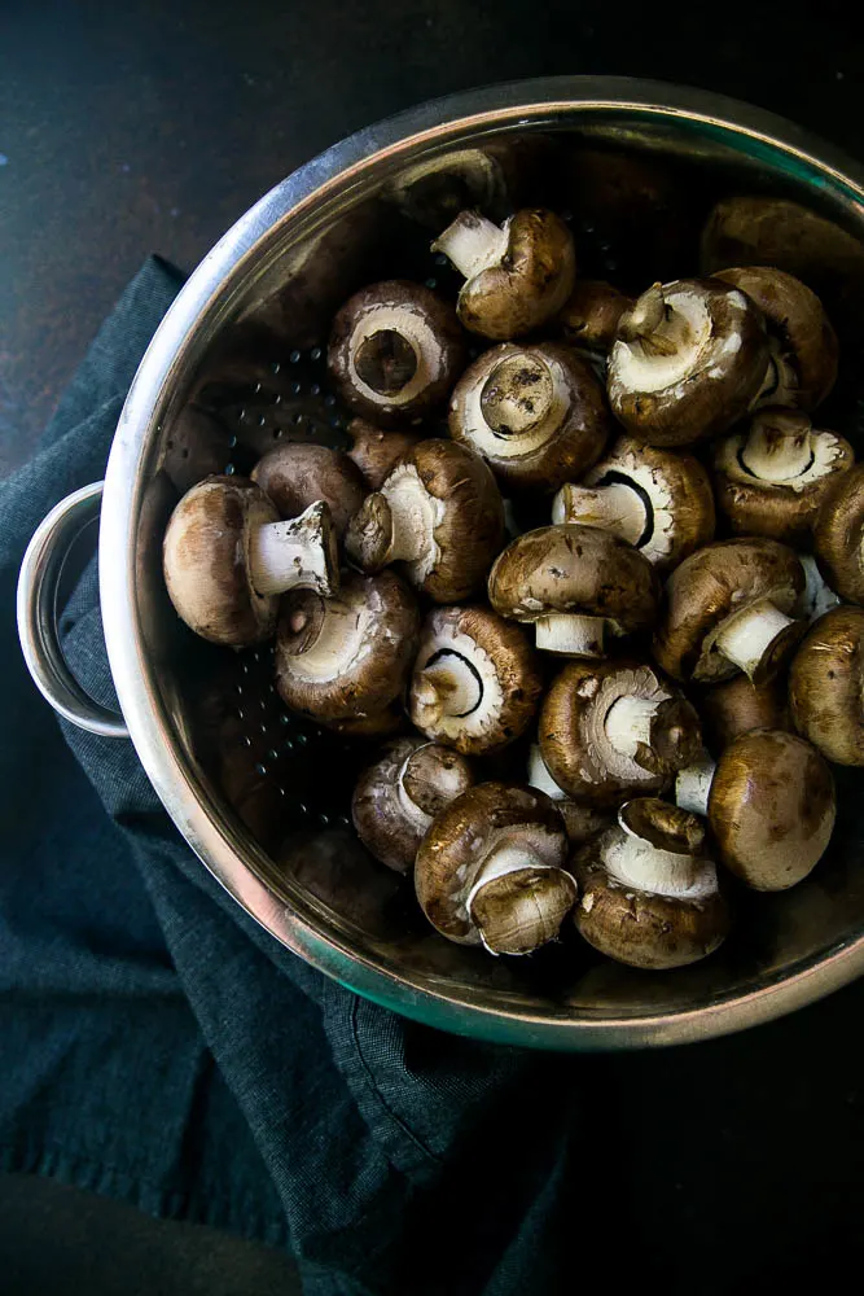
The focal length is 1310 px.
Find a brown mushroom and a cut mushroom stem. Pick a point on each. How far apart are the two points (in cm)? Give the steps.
Brown mushroom: pixel (496, 870), depth ≈ 37.0 cm
Cut mushroom stem: pixel (520, 898), depth ≈ 36.0 cm
Gap in the image plane ≈ 0.8 cm
Depth gap = 37.0 − 36.0 = 1.0 cm
Distance = √(gap in the image plane² + depth gap²) = √(0.8² + 1.0²) = 1.3 cm
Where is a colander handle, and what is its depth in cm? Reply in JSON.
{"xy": [44, 614], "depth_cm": 40.8}
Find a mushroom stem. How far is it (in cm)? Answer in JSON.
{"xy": [658, 862], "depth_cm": 37.1}
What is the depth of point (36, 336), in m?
0.56
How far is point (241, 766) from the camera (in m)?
0.39
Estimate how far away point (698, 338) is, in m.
0.37
